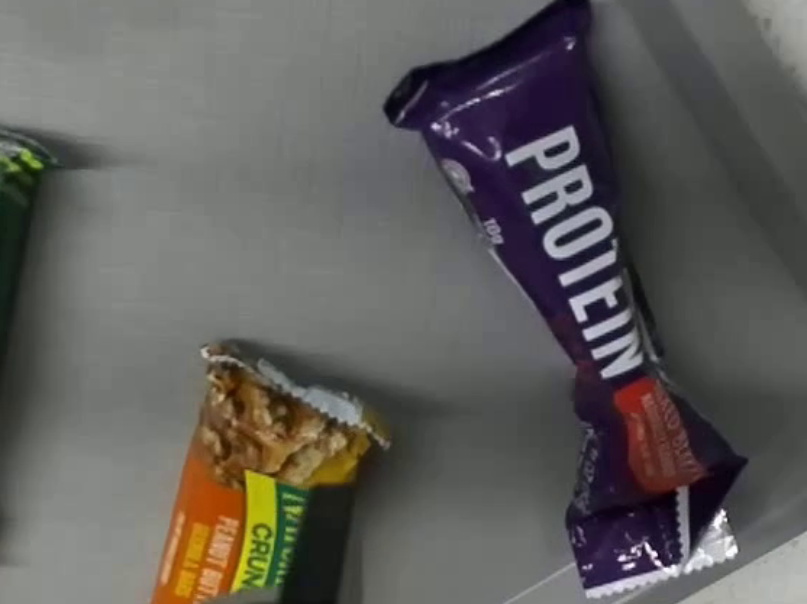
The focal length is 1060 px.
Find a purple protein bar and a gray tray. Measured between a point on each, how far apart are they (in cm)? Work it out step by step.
Purple protein bar: at (497, 103), depth ≈ 22.7 cm
Gray tray: at (187, 38), depth ≈ 23.5 cm
Offset in the image plane ≈ 7.1 cm
Depth offset = 23.5 − 22.7 = 0.8 cm
Total distance = √(offset in the image plane² + depth offset²) = √(7.1² + 0.8²) = 7.1 cm
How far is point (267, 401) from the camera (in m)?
0.263
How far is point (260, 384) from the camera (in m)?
0.263
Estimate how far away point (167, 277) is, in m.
0.264
